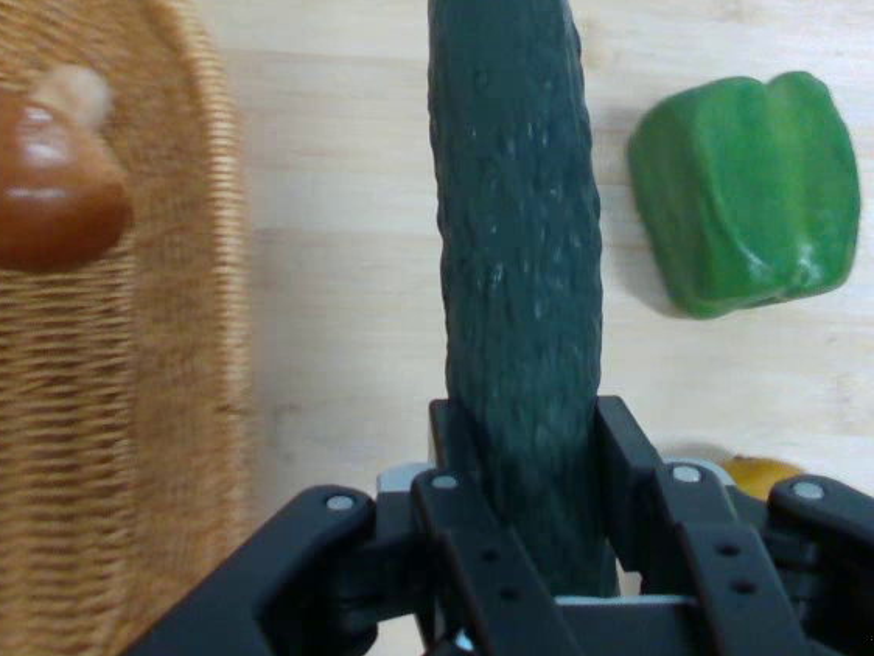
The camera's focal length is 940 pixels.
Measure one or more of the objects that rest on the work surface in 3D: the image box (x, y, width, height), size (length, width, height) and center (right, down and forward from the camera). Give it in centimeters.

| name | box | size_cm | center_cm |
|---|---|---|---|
| green bell pepper | [628, 73, 234, 246] | [7.4, 5.8, 6.4] | [10.7, -4.2, 35.1] |

